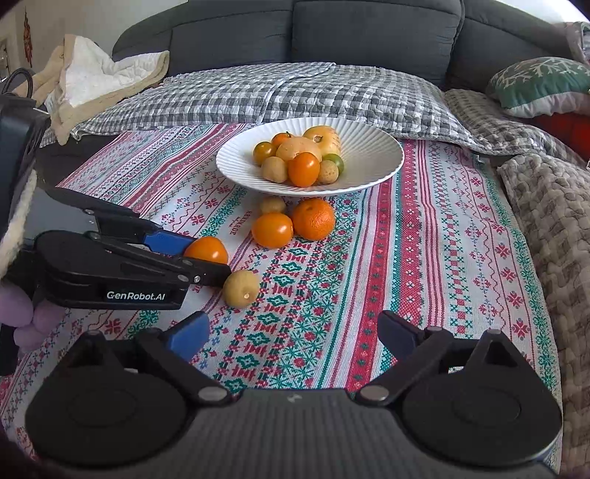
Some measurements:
How far from the camera would you say the point at [239, 293] is in centimeters? Use a full sentence.
=> The z-distance from the camera to the point at [239, 293] is 18.7cm.
I want to know how far the point at [156, 123] is from the point at [493, 192]. Use centimeters. Use a full sentence.
=> Measured point to point, the point at [156, 123] and the point at [493, 192] are 66.2cm apart.
Find the depth of the point at [195, 192]. Use centimeters. Use a full sentence.
=> The distance between the lens and the point at [195, 192] is 31.1cm.
Which one's further back, the point at [124, 262] or the point at [115, 115]? Use a full sentence.
=> Of the point at [124, 262] and the point at [115, 115], the camera is farther from the point at [115, 115].
Need depth of the point at [156, 123] from the camera. Use centimeters. Use a full sentence.
=> From the viewpoint of this photo, the point at [156, 123] is 52.7cm away.
Can you tell how far the point at [343, 235] is from the camera in centimeters? Use a full sentence.
=> Judging by eye, the point at [343, 235] is 24.6cm from the camera.
